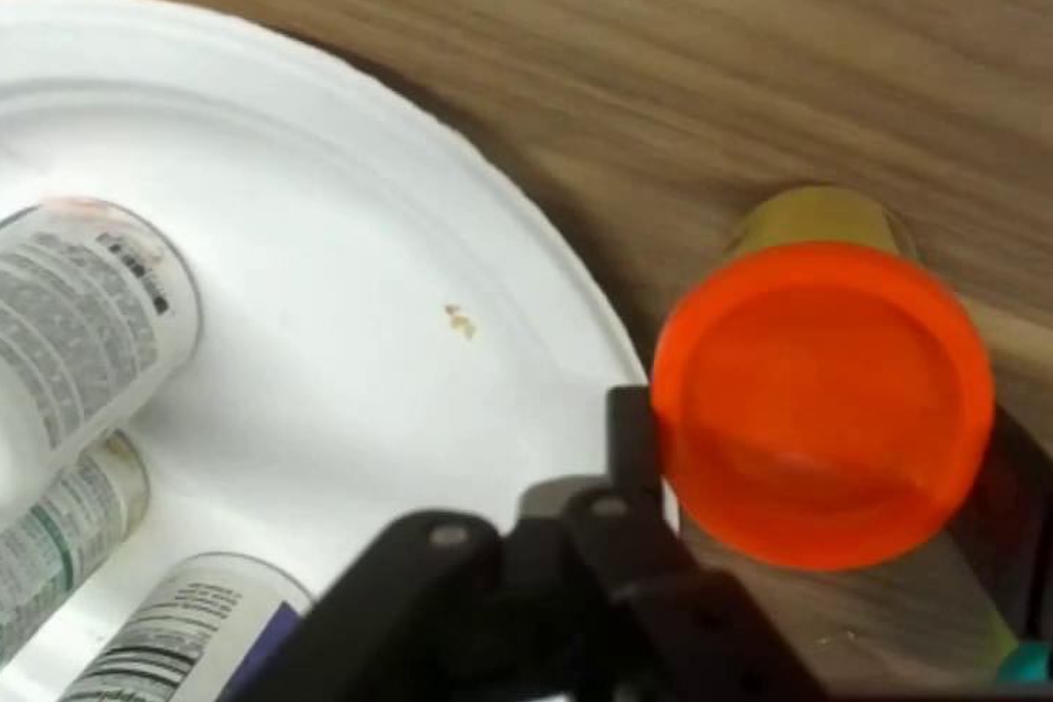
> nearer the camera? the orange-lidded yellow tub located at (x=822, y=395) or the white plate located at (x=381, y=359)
orange-lidded yellow tub
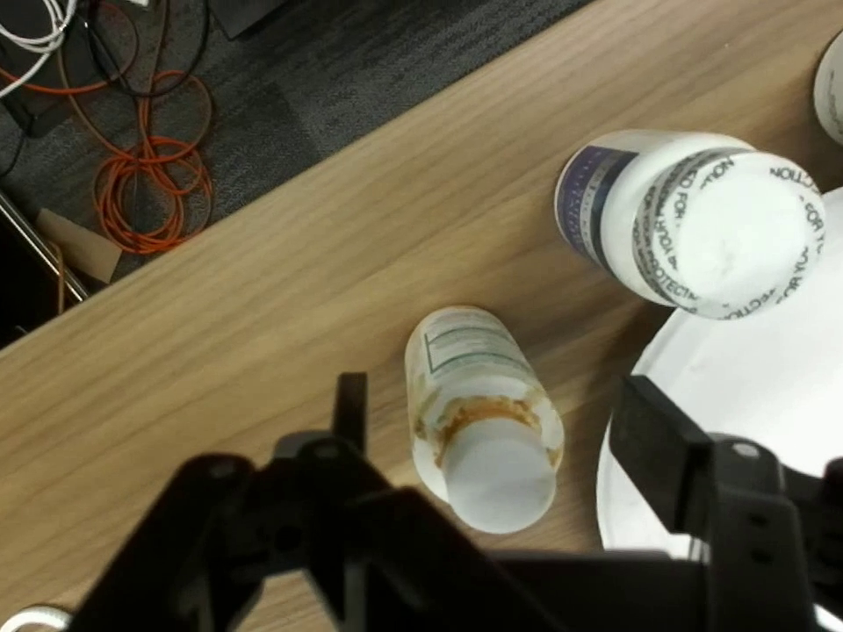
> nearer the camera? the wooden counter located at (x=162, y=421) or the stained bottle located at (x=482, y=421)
stained bottle
